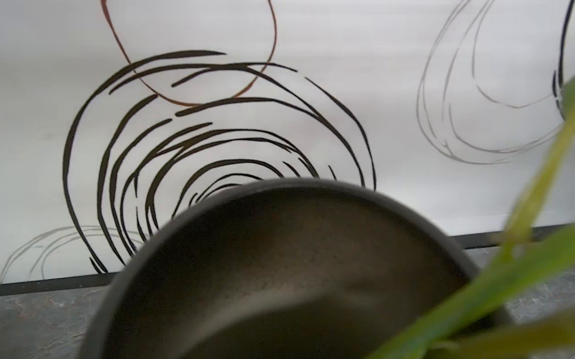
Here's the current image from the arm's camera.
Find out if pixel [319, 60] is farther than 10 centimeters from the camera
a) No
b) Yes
b) Yes

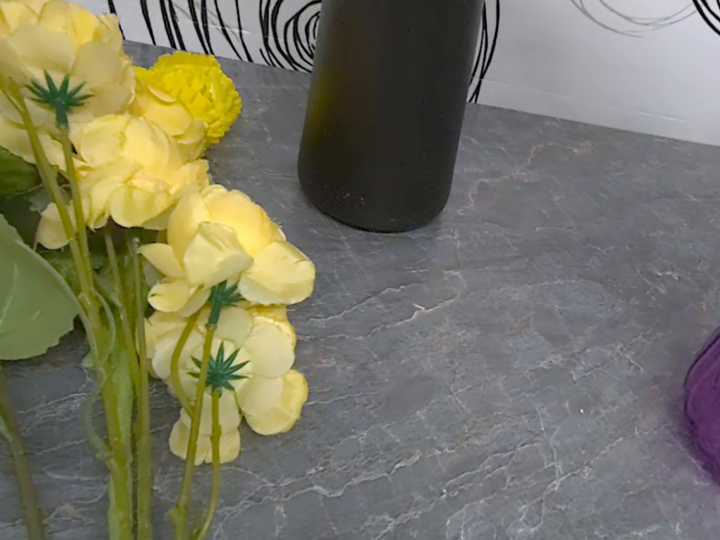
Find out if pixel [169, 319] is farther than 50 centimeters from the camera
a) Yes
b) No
b) No

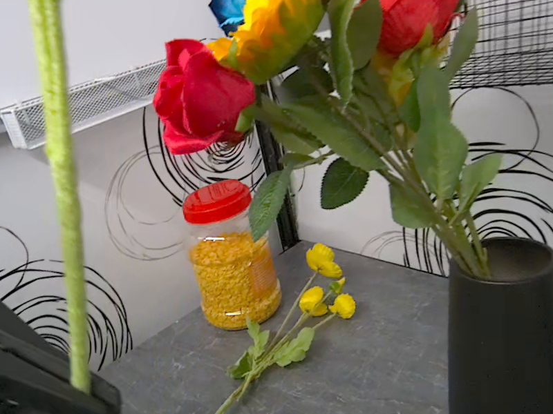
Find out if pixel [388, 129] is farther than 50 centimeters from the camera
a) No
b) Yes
a) No

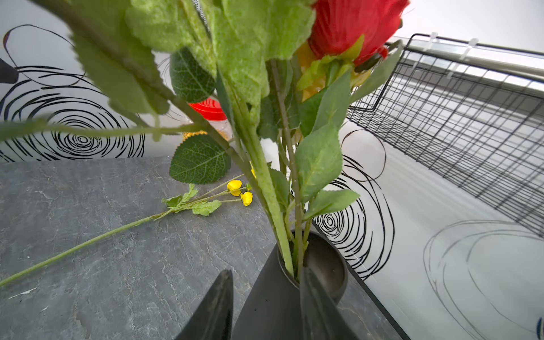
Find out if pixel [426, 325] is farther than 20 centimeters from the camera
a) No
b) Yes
b) Yes

